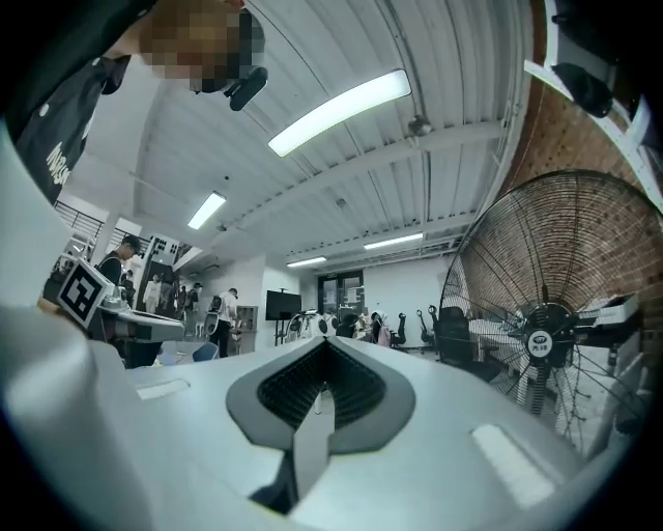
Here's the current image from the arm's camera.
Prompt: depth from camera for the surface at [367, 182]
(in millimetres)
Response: 2040 millimetres.

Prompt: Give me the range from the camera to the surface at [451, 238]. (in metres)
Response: 3.127 metres.

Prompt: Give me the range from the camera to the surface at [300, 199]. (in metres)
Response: 2.383 metres.

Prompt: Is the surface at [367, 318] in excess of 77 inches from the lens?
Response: Yep.

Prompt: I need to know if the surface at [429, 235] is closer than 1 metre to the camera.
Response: Nope.

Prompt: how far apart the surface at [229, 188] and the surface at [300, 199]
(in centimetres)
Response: 112.3 centimetres.

